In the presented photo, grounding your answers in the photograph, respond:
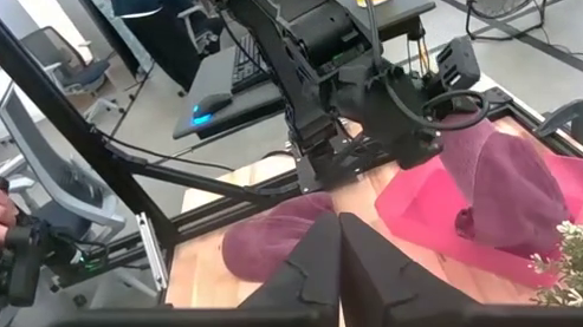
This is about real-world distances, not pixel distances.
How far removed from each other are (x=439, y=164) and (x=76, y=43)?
206.95 inches

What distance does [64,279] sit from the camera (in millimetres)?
850

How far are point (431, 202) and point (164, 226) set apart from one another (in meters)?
0.529

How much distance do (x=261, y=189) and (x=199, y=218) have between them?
0.160 metres

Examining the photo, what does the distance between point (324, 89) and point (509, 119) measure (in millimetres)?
483

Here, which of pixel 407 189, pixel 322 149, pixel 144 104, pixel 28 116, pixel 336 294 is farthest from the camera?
pixel 144 104

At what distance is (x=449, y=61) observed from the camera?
0.391 meters

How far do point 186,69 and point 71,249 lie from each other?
3119mm

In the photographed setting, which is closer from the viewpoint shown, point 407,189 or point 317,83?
point 317,83

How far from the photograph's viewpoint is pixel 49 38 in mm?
4544

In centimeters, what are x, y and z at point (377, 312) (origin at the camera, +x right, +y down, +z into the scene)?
(1.5, 2.6, 6.7)

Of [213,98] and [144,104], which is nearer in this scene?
[213,98]

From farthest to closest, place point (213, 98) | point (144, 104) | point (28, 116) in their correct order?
point (144, 104) > point (28, 116) > point (213, 98)

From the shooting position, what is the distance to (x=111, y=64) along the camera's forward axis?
5.099m

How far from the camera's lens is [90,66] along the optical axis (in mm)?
4814

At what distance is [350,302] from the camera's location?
85mm

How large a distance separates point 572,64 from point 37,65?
259.7cm

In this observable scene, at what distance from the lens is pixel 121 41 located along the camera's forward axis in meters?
5.101

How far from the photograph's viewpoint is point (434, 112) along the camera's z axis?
414 mm

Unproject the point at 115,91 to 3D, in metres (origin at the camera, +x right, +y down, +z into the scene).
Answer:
(-2.315, -0.950, 5.100)

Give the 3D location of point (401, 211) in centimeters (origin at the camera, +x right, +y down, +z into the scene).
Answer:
(18.1, 8.0, 62.4)

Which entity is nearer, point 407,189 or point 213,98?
point 407,189

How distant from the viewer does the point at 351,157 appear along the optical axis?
0.771 meters
